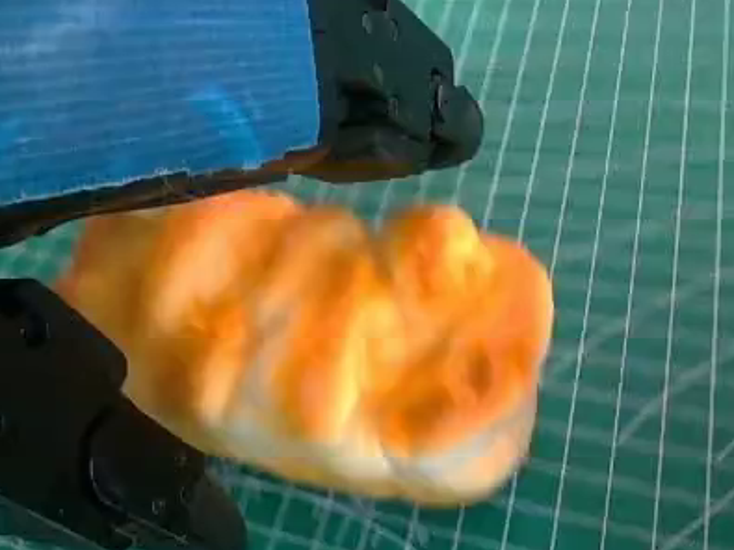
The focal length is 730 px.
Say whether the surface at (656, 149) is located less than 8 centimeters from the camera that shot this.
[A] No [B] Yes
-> [A] No
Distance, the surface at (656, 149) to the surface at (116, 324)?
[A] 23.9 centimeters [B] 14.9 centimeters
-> [B] 14.9 centimeters
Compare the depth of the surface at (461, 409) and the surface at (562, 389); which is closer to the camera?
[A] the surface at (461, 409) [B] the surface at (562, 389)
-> [A] the surface at (461, 409)
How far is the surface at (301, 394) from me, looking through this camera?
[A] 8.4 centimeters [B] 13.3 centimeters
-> [B] 13.3 centimeters
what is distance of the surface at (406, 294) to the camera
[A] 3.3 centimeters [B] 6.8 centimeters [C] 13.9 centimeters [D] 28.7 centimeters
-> [C] 13.9 centimeters
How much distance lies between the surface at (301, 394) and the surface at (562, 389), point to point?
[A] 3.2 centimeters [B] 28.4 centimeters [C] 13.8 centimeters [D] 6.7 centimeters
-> [D] 6.7 centimeters
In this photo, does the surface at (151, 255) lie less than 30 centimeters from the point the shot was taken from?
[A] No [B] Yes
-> [B] Yes
